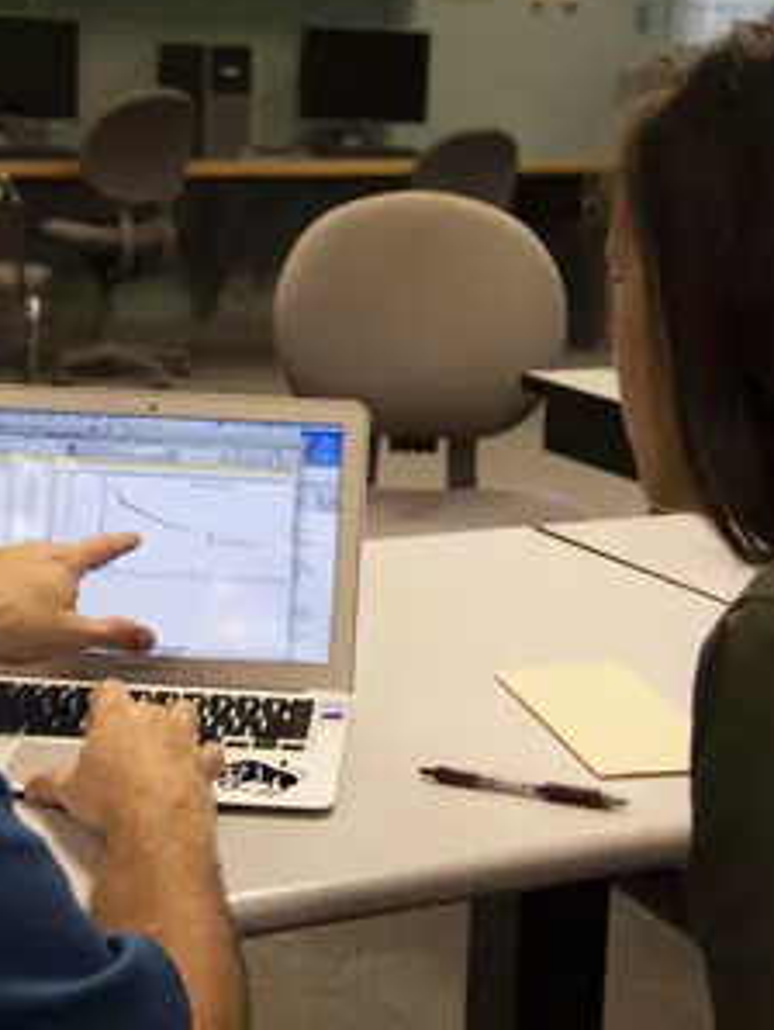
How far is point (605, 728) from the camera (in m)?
1.513
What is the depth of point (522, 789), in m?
1.355
